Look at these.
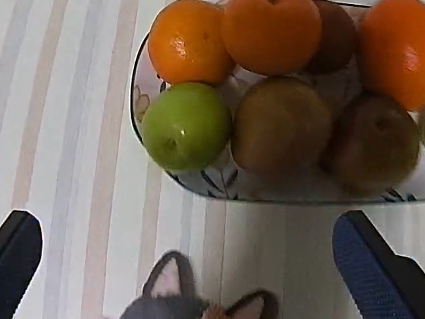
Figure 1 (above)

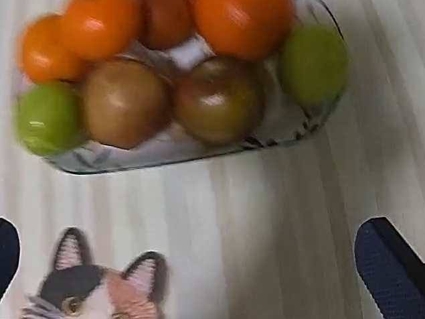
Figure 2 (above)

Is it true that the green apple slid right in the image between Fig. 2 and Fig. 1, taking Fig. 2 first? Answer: yes
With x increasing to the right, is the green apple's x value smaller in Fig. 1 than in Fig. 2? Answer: no
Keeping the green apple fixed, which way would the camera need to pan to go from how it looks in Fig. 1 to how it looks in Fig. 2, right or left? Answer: right
